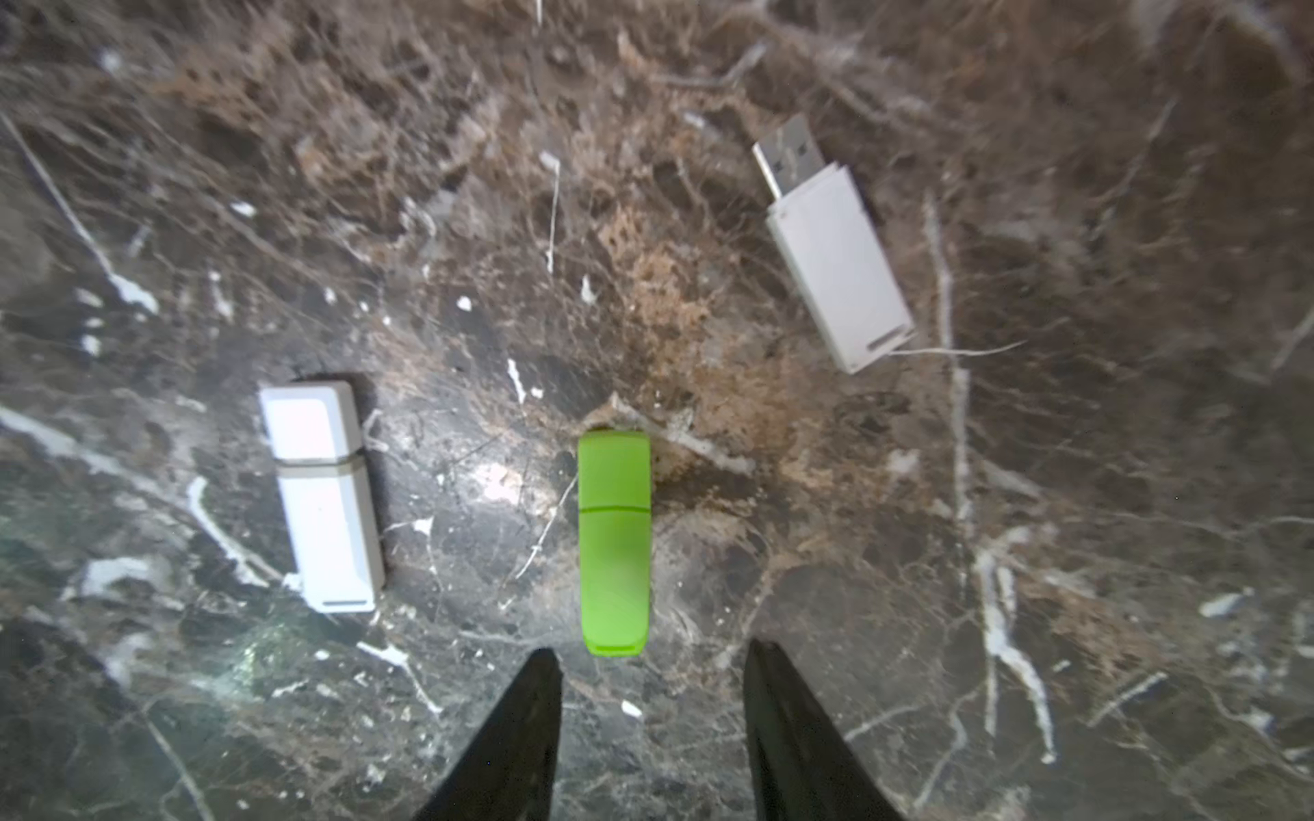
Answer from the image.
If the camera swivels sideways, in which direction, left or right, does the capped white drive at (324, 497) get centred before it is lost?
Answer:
Left.
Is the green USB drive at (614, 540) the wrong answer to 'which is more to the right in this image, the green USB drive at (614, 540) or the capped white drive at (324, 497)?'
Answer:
No.
